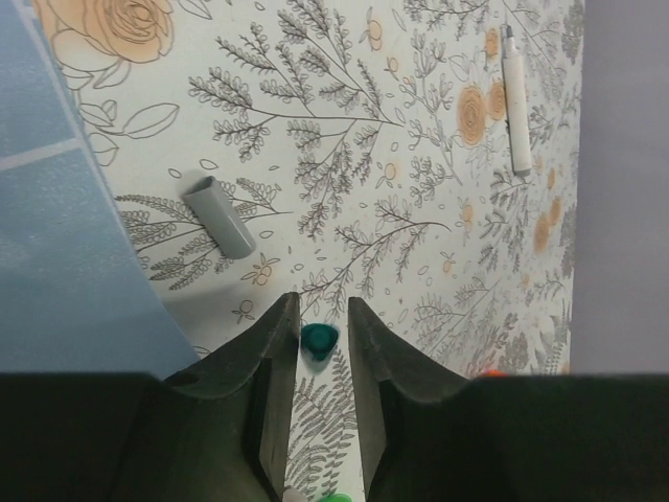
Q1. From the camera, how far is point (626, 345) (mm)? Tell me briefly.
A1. The camera is 526mm from point (626, 345).

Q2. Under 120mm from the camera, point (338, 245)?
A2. no

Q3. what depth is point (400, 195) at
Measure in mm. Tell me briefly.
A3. Its depth is about 231mm.

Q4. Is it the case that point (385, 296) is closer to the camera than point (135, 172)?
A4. no

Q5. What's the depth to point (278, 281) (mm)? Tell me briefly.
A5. 177mm.

